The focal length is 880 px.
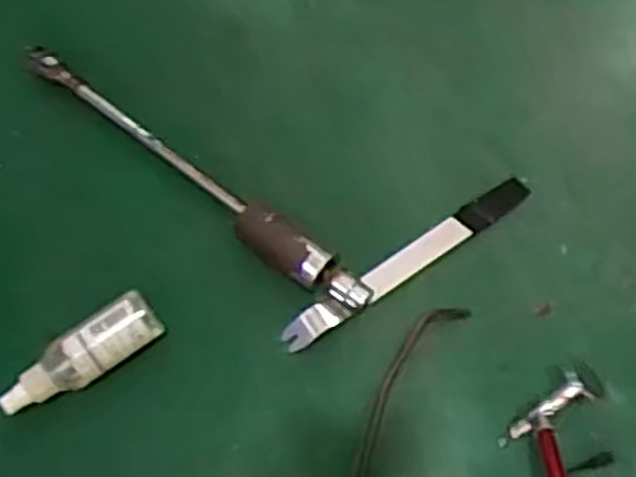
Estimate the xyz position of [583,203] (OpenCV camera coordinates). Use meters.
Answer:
(0.225, -0.030, 0.741)

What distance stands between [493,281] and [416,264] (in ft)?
0.215

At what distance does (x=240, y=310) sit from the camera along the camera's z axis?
76.1 centimetres

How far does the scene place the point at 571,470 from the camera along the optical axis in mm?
671

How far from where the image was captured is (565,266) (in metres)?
0.725

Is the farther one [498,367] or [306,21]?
[306,21]

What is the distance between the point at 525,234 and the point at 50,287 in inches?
16.66

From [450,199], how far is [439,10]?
0.593 ft

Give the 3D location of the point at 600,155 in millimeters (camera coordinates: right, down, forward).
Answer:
(243, -72, 752)

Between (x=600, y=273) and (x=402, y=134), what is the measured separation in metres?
0.207

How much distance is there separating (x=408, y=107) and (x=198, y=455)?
351 mm

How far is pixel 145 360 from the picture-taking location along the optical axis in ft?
2.444

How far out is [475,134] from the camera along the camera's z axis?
0.768 metres

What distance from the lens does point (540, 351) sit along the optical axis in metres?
0.708

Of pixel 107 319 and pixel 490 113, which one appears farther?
pixel 490 113

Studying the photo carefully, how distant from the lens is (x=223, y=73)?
791mm

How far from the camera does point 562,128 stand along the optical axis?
761 mm

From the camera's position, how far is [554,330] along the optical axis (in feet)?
2.330

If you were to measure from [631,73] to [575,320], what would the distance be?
0.231 m

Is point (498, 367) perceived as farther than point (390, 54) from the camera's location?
No

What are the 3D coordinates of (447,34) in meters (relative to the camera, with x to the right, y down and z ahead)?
(0.117, -0.185, 0.792)
